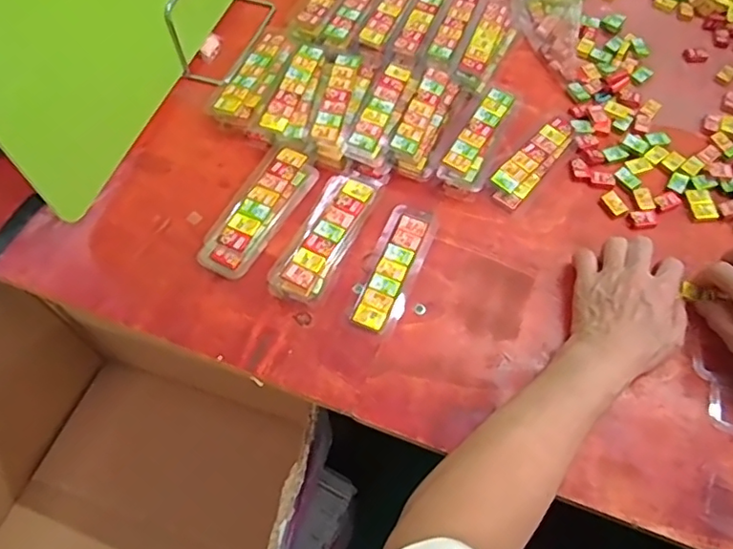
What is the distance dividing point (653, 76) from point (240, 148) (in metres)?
0.484

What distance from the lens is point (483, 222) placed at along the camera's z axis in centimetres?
54.8

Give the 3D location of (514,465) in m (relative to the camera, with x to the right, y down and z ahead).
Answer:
(0.104, 0.132, 0.395)

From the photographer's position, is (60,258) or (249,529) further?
(249,529)

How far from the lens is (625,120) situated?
596 mm

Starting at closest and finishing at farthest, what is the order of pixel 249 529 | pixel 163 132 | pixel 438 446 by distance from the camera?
pixel 438 446 → pixel 163 132 → pixel 249 529

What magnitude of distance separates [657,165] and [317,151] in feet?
1.166

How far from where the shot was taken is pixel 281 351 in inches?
19.25

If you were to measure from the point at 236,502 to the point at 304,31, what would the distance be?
1.951 ft

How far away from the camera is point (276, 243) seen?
537 mm

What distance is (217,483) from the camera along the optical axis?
0.779 m

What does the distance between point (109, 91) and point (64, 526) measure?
0.593 meters

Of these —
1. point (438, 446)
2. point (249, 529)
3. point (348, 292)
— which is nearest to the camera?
point (438, 446)

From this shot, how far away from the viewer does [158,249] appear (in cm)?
53.2

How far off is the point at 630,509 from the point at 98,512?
648 millimetres

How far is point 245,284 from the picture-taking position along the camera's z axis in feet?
1.694

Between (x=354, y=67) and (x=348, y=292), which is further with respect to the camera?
(x=354, y=67)

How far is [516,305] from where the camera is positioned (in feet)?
1.667

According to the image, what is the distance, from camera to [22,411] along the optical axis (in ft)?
2.399

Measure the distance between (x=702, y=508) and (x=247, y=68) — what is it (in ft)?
1.906

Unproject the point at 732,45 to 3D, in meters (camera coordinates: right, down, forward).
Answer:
(0.454, -0.285, 0.662)

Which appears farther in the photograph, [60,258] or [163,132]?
[163,132]

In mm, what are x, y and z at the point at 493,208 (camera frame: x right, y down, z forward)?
(127, -66, 554)
